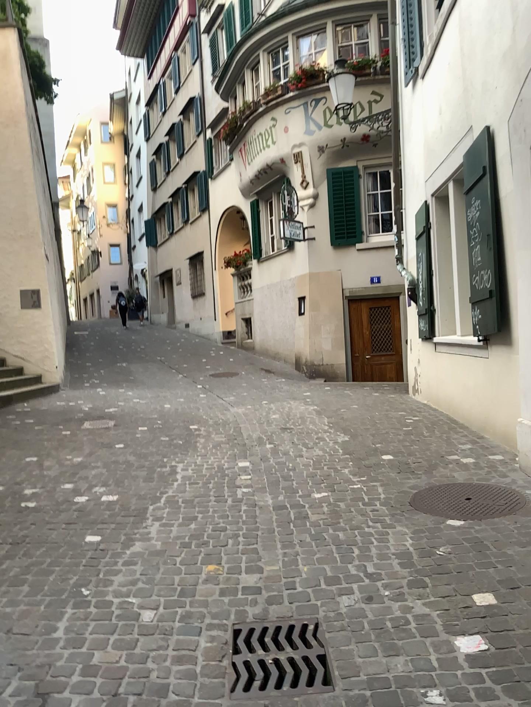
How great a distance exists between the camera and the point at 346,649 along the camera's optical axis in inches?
88.7

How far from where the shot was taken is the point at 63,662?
86.3 inches

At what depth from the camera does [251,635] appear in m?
2.40

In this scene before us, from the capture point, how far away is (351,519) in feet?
11.7

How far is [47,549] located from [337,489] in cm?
194

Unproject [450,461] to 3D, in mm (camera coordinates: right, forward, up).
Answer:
(1451, 4586, -900)

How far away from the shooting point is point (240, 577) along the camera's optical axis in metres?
2.88

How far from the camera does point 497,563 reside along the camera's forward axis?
111 inches

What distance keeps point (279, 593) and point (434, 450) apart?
8.53 ft

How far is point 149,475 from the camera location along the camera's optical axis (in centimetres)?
459

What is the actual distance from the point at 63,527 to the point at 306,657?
189cm

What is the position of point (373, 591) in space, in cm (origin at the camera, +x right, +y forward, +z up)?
(50, 268, -112)

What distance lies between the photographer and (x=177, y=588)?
2.77 metres

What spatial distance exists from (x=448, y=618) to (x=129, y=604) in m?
1.36

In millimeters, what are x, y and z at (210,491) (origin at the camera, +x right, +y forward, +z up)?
(-383, 4164, -1032)

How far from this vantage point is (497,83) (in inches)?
170
